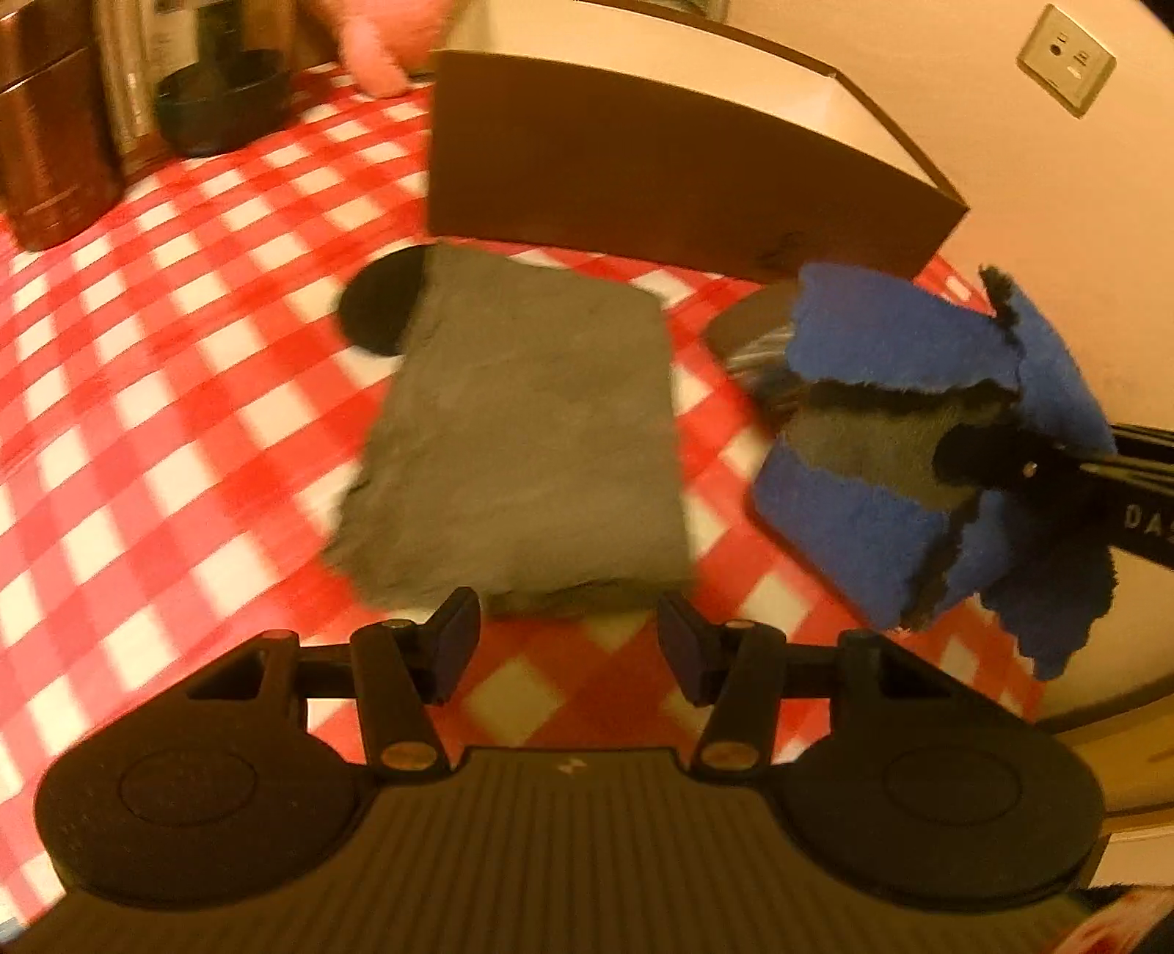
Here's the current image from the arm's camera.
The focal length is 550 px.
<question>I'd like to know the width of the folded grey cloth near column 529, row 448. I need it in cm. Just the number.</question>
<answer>13.9</answer>
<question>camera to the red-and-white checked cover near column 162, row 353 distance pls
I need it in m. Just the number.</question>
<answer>0.221</answer>
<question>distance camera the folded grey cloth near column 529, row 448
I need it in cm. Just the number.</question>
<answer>23.1</answer>
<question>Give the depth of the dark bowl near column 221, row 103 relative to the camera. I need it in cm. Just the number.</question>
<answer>27.1</answer>
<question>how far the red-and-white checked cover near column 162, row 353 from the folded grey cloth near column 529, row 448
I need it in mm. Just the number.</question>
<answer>199</answer>
